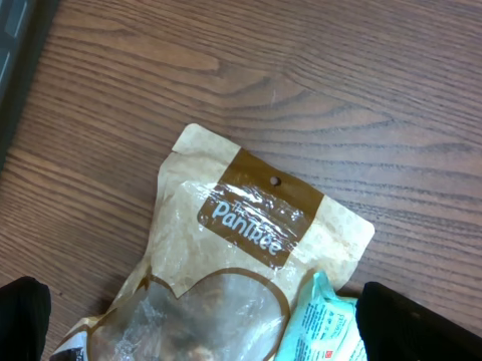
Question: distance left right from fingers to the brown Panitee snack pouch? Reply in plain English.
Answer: The side-to-side move that centers the gripper on the brown Panitee snack pouch is 35 millimetres right.

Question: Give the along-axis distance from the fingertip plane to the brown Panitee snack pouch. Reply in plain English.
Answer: The brown Panitee snack pouch lies ahead of the gripper tips, along the gripper axis, by 116 millimetres.

